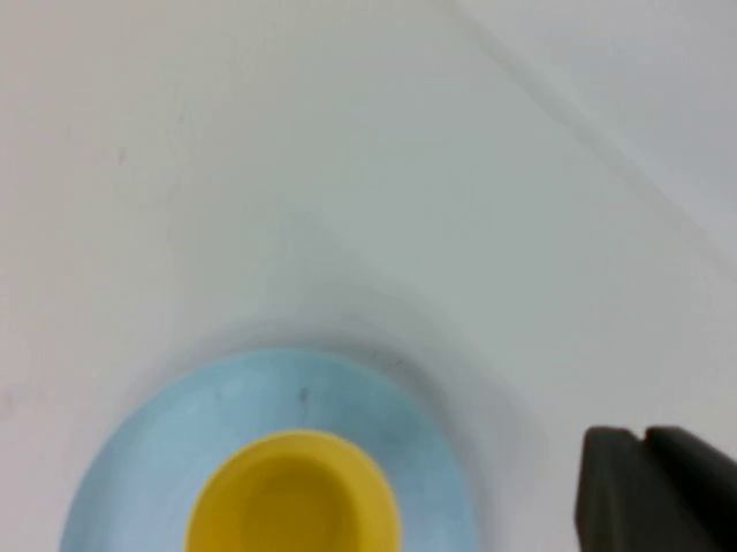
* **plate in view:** 1
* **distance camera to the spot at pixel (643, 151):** 36.9 cm
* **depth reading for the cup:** 32.5 cm
